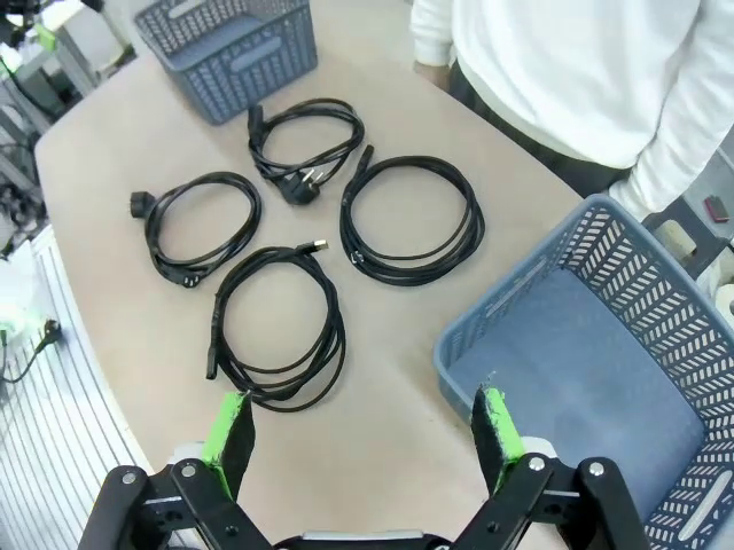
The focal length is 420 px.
Depth check: which is nearer the camera, the spot at [405, 238] or the spot at [287, 437]?
Answer: the spot at [287, 437]
Is it the case that the spot at [523, 20] is closer to the camera than the spot at [154, 489]?
Answer: no
Of the two, the spot at [465, 465] and the spot at [507, 281], which is closest to the camera?
Answer: the spot at [507, 281]
How far away from the viewer does the spot at [256, 358] sit, in inches?
Answer: 17.1 in
